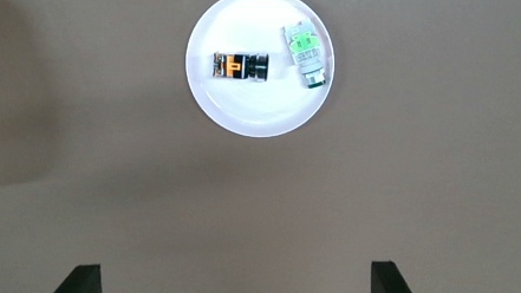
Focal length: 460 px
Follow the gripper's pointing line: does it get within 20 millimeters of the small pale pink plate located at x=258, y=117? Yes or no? yes
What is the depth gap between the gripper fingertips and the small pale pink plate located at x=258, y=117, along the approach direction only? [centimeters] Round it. about 43 centimeters
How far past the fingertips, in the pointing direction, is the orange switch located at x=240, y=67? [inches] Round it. about 16 inches
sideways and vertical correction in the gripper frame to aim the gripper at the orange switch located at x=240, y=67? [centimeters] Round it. 2 centimeters to the left; 6 centimeters up
